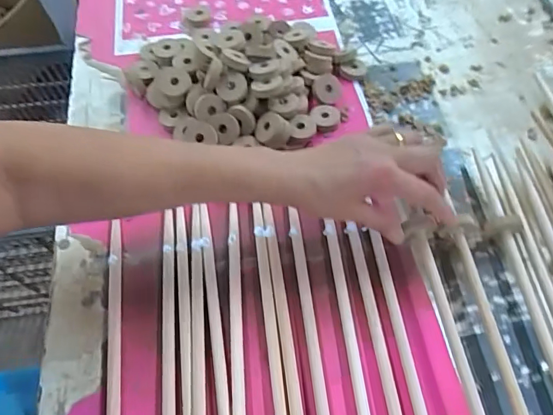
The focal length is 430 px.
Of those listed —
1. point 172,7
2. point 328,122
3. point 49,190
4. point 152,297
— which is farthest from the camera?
point 172,7

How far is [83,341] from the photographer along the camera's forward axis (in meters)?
0.39

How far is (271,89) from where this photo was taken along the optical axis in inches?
18.52

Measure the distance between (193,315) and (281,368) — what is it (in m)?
0.10

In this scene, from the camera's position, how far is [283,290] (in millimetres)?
414

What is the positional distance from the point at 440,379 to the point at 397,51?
0.41 meters

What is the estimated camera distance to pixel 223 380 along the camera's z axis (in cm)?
37.8

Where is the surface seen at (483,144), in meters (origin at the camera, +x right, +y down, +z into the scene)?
(0.240, -0.073, 0.487)

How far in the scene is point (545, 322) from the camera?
382 millimetres

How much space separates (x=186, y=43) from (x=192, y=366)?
40.2 cm

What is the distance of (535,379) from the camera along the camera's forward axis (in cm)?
35.9

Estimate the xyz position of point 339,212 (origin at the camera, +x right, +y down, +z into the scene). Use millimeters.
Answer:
(56, 5, 375)

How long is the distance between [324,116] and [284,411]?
0.31m

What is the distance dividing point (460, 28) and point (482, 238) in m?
0.32

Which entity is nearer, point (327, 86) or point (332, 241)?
point (332, 241)

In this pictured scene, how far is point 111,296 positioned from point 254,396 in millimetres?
160

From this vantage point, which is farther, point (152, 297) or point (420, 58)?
point (420, 58)

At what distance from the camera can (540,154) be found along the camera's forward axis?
475mm

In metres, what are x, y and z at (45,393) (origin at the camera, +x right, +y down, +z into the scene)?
(-0.193, 0.156, 0.372)

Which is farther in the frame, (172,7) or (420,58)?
(172,7)

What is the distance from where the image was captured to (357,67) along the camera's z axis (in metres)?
0.54

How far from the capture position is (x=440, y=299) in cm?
38.9

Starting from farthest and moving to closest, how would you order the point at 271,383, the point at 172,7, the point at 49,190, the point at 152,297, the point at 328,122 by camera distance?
the point at 172,7
the point at 328,122
the point at 152,297
the point at 271,383
the point at 49,190
